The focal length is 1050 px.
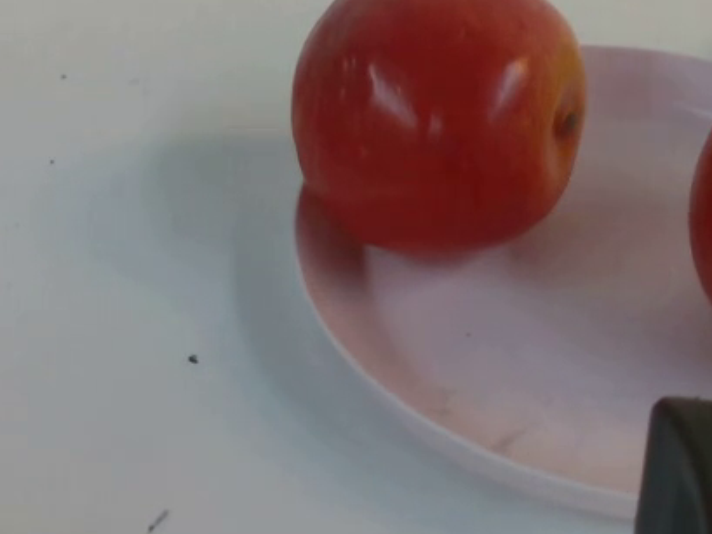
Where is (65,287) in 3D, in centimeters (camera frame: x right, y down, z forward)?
(-8.3, 0.6, 29.8)

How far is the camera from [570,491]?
0.759 ft

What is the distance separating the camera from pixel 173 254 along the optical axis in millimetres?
308

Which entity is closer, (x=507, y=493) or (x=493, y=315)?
(x=507, y=493)

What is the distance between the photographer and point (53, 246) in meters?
0.31

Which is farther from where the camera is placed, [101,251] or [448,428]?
[101,251]

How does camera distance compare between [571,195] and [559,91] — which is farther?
[571,195]

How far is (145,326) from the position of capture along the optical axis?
0.941 ft

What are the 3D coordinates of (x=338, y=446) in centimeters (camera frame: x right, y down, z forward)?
(-0.4, 4.4, 25.8)

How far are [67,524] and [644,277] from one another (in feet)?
0.55

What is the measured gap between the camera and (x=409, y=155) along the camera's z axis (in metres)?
0.26

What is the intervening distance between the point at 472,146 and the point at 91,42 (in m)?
0.20

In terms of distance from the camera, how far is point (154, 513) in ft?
0.80

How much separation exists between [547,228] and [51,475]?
0.16 metres

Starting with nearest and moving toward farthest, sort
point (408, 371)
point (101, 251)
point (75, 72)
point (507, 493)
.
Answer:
point (507, 493)
point (408, 371)
point (101, 251)
point (75, 72)

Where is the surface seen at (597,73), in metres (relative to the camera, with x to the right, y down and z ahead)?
(0.081, -0.065, 0.355)

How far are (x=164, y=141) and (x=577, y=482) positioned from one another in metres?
0.19

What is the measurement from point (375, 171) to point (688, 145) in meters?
0.13

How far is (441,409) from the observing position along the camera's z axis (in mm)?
263

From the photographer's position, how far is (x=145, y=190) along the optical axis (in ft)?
1.08

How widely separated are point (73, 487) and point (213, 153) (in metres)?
0.13

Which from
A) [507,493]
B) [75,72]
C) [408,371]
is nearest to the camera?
[507,493]

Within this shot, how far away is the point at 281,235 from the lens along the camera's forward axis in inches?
12.39
